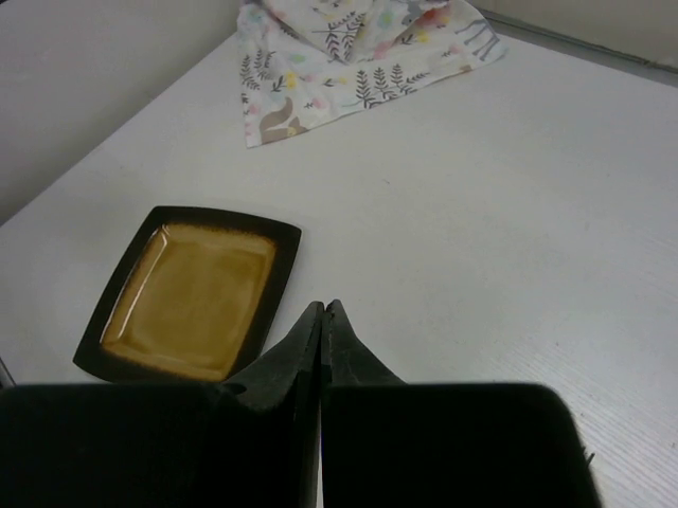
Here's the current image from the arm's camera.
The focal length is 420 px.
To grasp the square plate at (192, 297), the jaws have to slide left.
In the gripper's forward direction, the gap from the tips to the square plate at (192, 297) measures 16.7 centimetres.
